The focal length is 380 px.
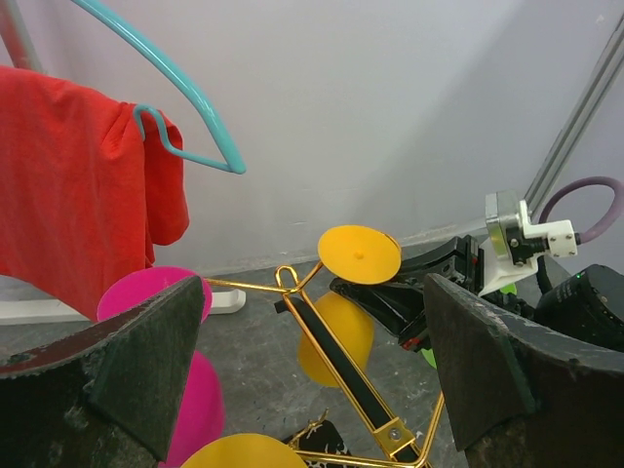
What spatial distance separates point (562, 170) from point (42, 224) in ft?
3.088

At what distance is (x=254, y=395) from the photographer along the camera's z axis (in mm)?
517

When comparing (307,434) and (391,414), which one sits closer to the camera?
(391,414)

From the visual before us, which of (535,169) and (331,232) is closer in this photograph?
(331,232)

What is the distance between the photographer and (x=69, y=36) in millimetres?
412

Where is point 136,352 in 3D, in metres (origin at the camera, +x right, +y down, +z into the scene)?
(-0.045, 0.030, 0.094)

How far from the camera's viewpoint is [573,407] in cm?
6.2

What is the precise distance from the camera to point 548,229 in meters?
0.253

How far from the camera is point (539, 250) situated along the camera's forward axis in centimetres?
25.5

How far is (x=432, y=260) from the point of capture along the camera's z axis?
1.075ft

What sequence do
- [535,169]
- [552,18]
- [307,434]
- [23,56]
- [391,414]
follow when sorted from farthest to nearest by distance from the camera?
1. [535,169]
2. [552,18]
3. [307,434]
4. [23,56]
5. [391,414]

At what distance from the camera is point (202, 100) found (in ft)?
0.762

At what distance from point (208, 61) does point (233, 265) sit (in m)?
0.349

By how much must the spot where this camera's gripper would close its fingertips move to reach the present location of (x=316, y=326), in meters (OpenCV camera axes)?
(0.001, 0.050, 0.133)

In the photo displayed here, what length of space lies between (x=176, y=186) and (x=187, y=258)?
1.210 feet

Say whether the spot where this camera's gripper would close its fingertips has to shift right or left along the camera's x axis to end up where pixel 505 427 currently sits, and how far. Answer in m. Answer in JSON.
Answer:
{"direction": "right", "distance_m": 0.045}

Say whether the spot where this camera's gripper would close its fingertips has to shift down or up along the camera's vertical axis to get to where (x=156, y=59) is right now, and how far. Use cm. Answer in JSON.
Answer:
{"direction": "up", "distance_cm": 12.2}

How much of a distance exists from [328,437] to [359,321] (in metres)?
0.192

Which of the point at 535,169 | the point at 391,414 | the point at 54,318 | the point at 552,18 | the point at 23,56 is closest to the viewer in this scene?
the point at 391,414

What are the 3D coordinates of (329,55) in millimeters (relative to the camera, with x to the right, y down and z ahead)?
(15, -241, 511)

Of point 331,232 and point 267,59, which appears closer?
point 331,232

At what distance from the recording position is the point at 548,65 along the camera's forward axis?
0.669m

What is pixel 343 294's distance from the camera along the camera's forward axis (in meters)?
0.365

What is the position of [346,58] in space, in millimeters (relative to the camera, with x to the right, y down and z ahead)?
(39, -242, 522)

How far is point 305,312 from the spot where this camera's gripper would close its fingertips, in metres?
0.148

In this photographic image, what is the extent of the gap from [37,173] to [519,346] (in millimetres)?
343
